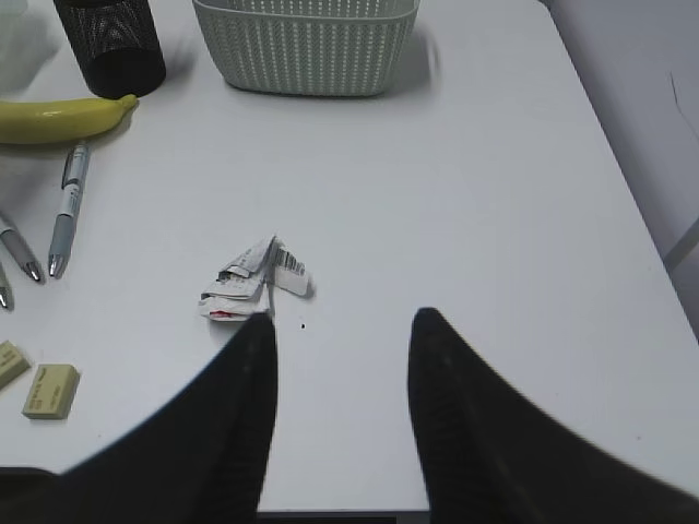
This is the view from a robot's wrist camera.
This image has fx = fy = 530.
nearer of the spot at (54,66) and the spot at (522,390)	spot at (522,390)
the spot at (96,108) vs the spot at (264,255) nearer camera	spot at (264,255)
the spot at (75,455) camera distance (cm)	30.9
